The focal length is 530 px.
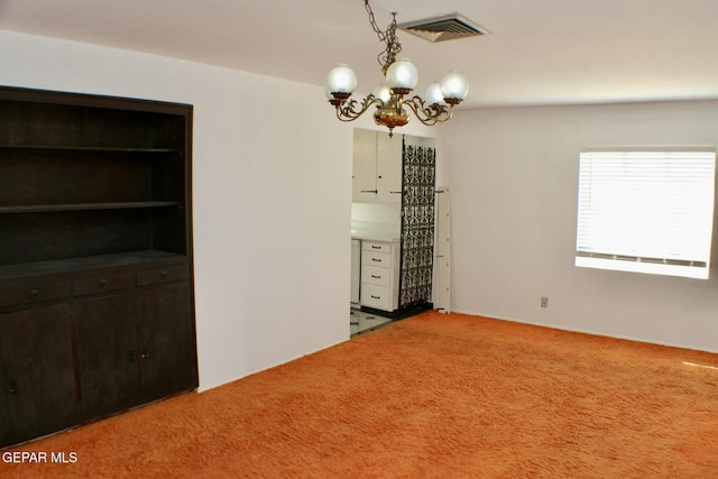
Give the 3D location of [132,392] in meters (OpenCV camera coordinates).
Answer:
(-1.57, 1.06, 3.70)

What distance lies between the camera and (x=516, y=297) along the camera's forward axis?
249 inches

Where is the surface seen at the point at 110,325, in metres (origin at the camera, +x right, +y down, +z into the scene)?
(-1.66, 0.58, 3.56)

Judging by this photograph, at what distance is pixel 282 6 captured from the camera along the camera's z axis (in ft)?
8.09

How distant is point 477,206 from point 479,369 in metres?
2.42

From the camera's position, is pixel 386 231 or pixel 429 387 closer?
pixel 429 387

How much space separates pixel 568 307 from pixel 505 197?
1.44 meters

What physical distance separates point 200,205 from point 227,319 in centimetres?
95

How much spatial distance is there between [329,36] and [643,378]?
380cm

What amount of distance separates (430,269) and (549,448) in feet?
11.8

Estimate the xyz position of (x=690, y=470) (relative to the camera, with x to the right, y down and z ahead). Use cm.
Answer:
(192, 134, 309)

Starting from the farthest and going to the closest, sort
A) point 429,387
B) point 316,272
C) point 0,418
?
point 316,272, point 429,387, point 0,418

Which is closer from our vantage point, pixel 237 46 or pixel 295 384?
pixel 237 46

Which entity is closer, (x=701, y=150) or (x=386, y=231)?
(x=701, y=150)

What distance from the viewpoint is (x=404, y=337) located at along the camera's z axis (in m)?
5.59

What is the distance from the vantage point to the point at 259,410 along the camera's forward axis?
3797 mm

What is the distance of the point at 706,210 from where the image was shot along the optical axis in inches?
202

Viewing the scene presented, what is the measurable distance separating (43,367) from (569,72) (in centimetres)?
406

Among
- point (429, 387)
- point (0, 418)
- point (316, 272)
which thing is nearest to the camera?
point (0, 418)

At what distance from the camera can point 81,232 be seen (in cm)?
376

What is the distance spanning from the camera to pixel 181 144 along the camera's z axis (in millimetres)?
3846

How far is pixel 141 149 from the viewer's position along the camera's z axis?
12.0ft

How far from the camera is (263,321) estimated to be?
4578 mm
